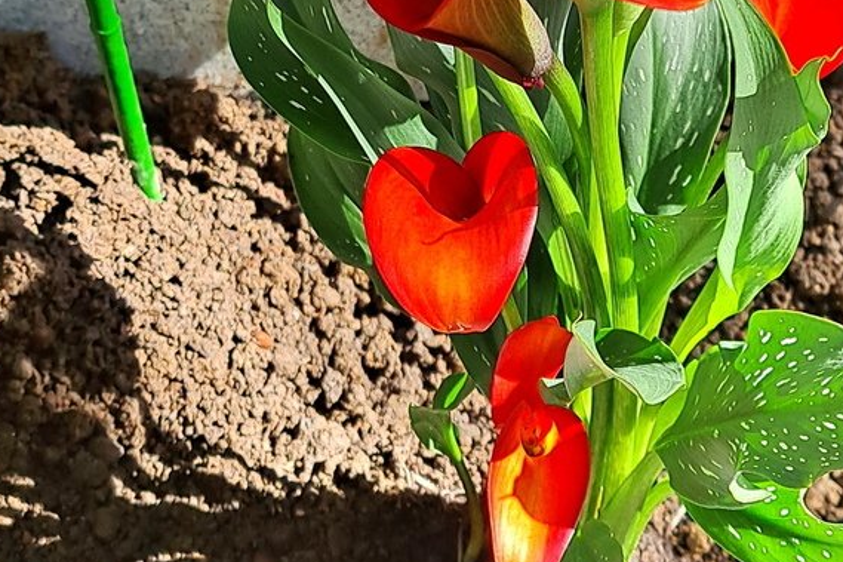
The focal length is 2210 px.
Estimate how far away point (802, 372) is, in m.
0.696
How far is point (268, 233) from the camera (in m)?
0.980
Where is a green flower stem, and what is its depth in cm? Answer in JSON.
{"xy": [608, 154], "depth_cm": 69.6}
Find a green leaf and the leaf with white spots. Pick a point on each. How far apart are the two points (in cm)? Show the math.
Green leaf: pixel (754, 172), depth ≈ 69.4 cm
Leaf with white spots: pixel (812, 402), depth ≈ 70.8 cm
Offset in the image plane ≈ 7.6 cm
Depth offset = 70.8 - 69.4 = 1.4 cm
Total distance = √(offset in the image plane² + depth offset²) = √(7.6² + 1.4²) = 7.7 cm
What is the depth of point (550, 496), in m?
0.704
